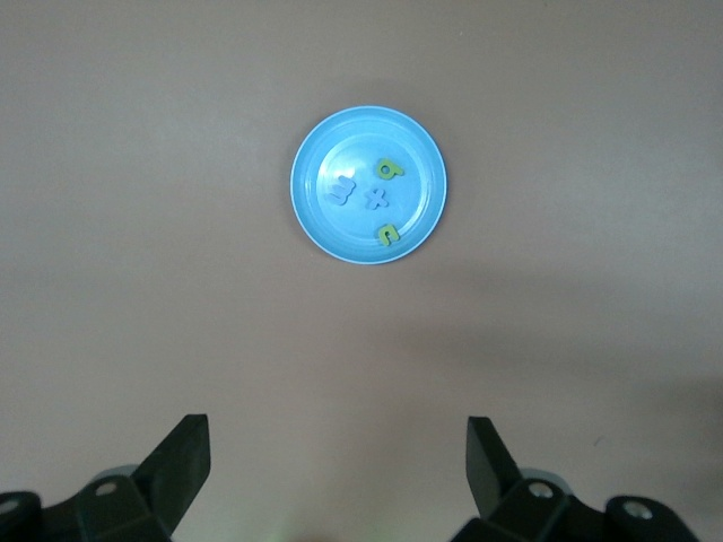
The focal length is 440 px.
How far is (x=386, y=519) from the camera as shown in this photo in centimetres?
66.7

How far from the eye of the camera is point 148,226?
59.5 centimetres

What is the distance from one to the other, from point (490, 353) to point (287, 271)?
1.011 ft

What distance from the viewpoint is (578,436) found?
2.098 feet

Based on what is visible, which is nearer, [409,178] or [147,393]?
[409,178]

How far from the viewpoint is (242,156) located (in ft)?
1.90

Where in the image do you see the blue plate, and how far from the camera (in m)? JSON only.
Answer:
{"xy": [350, 141], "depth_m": 0.564}

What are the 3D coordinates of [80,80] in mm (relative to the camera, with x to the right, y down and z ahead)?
(-370, -254, 564)

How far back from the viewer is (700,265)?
59.6 centimetres

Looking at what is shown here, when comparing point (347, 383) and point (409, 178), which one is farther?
point (347, 383)

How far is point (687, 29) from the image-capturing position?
54.6 cm

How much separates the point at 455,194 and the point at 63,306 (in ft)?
1.87

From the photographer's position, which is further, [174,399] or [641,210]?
[174,399]

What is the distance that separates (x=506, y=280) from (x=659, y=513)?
0.53 m

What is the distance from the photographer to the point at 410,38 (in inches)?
21.70

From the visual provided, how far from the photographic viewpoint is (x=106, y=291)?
2.004ft

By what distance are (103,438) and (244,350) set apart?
26.0 cm

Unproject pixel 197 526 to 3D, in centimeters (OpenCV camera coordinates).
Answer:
(-26.0, 38.9, 67.3)
